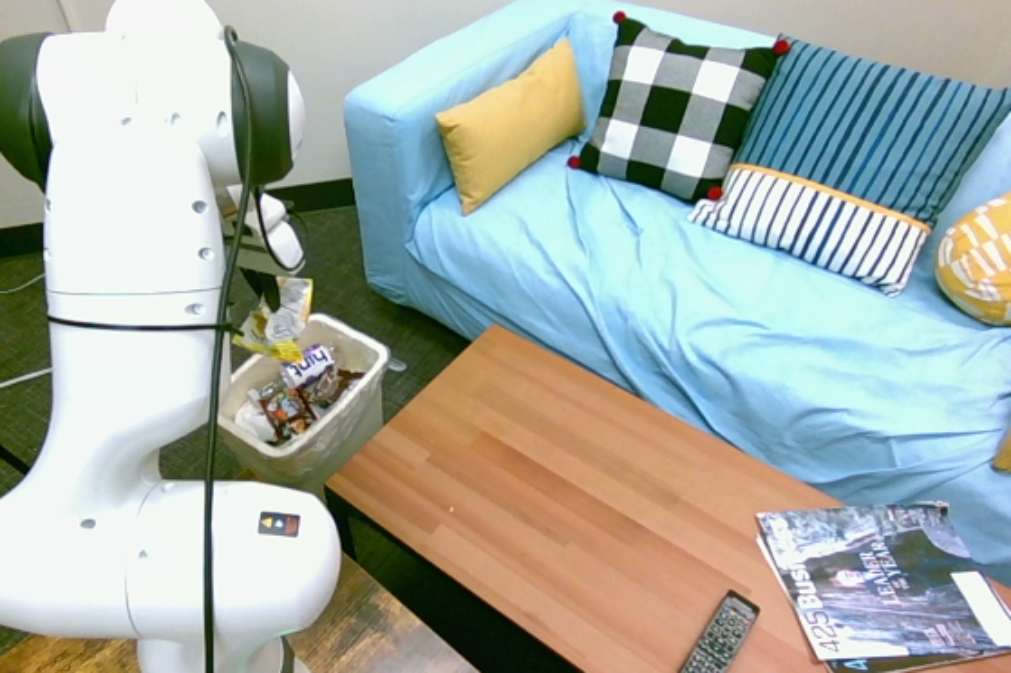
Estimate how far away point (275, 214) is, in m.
0.985
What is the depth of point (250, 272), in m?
1.098
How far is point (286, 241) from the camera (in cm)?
100.3
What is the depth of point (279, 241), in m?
0.993
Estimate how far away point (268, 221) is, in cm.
97.7
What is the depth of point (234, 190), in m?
0.872
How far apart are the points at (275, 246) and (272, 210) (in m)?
0.050
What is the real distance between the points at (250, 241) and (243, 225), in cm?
5.5
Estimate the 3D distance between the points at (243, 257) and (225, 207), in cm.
18.8
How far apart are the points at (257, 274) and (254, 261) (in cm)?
3.8
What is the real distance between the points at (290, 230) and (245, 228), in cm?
6.4
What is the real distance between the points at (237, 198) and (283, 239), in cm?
12.5
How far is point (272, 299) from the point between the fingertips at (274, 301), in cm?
1.7
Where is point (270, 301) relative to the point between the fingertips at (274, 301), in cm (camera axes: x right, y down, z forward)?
-0.2, 0.2, -1.9
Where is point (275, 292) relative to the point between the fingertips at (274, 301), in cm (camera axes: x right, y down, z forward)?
0.6, -1.3, -1.6
